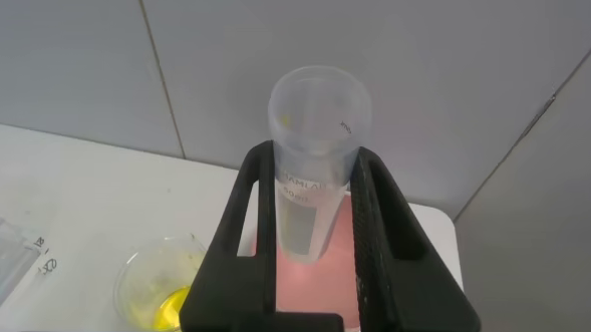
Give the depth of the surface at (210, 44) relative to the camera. 34 centimetres
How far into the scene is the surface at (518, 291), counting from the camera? 57 centimetres
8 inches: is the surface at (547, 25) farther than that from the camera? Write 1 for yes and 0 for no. 1
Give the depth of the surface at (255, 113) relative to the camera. 39 centimetres
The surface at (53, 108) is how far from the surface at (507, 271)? 74 centimetres
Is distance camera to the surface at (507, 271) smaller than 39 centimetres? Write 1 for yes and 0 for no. 0
